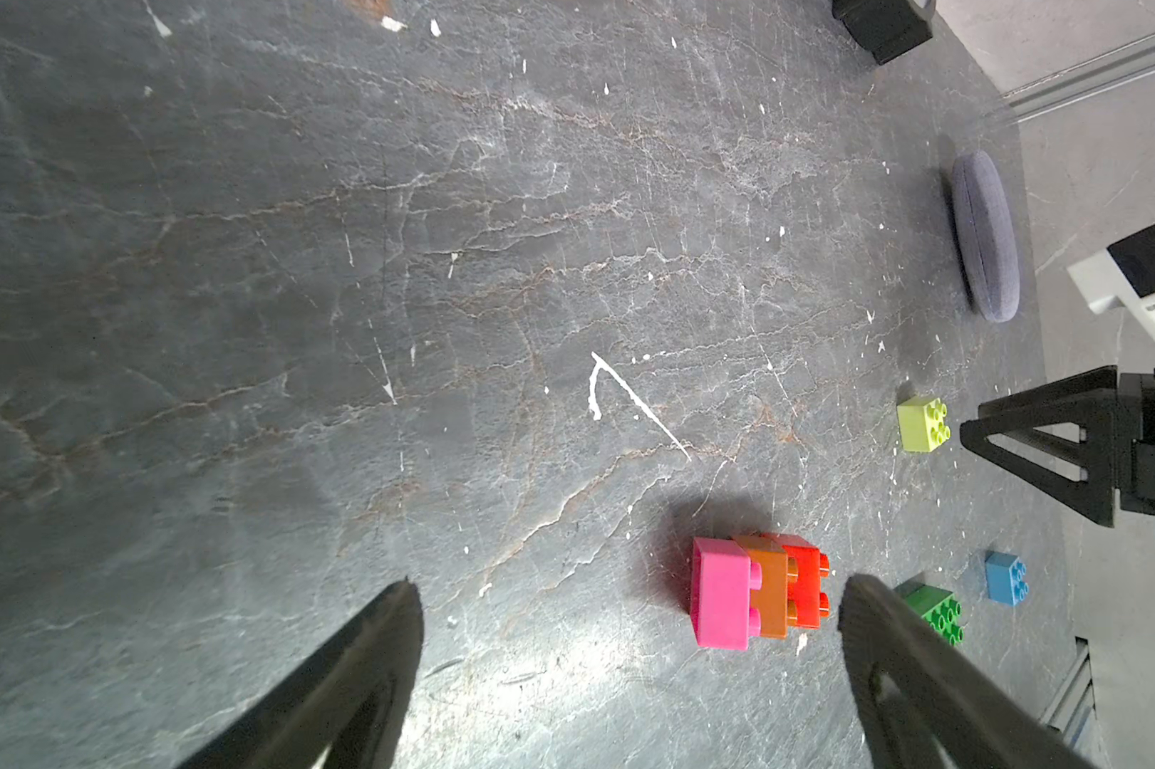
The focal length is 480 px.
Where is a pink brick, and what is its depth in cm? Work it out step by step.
Location: (727, 574)
Edges: (691, 592), (748, 595)
Span in the image = sqrt((748 - 691)**2 + (595 - 592)**2) = 57 px
Actual span ~ 2.2 cm
Depth = focal length * actual span / span in the image = 480 * 2.2 / 57 = 18.5 cm
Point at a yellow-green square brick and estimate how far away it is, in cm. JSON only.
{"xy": [921, 411], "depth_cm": 34.7}
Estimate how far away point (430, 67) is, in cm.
16.3
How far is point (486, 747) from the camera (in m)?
0.15
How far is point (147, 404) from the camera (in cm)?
11.3
